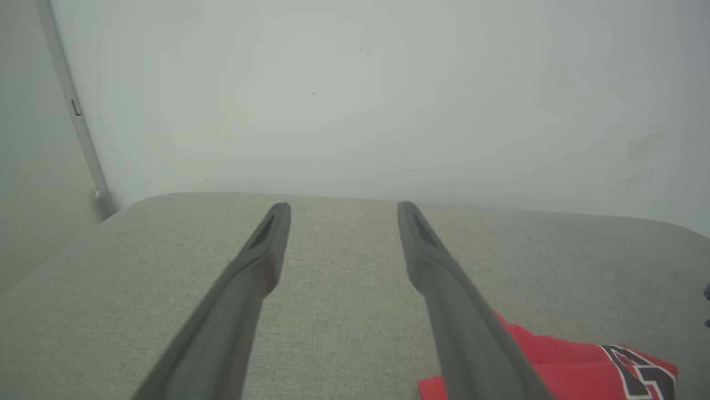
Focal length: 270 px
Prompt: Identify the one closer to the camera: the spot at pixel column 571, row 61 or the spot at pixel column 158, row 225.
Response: the spot at pixel column 158, row 225

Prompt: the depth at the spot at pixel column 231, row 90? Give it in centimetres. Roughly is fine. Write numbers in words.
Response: sixty centimetres

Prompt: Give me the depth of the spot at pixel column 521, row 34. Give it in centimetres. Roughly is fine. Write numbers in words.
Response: fifty-six centimetres

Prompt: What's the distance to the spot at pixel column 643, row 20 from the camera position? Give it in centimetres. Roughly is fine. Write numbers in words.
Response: fifty-four centimetres

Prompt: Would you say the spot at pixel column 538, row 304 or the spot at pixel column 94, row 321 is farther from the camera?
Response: the spot at pixel column 538, row 304

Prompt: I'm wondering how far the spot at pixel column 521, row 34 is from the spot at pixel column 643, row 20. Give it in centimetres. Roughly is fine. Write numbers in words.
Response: twenty-seven centimetres

